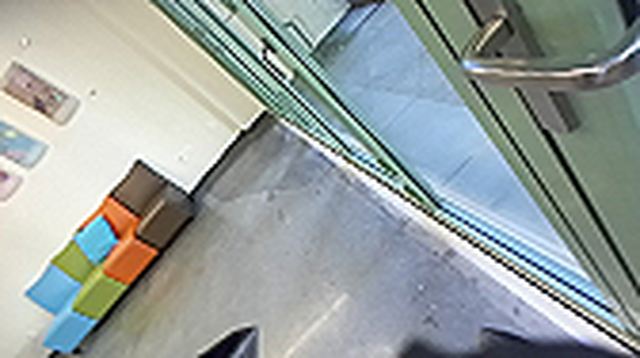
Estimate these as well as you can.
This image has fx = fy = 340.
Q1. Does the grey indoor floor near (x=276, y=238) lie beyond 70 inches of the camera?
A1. yes

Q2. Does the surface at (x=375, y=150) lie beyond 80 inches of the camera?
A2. no

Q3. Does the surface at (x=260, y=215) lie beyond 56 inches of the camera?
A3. yes

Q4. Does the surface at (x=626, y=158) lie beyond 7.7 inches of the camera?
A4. yes

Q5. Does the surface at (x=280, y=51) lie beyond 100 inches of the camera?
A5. no

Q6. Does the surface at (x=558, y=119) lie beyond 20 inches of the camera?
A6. no

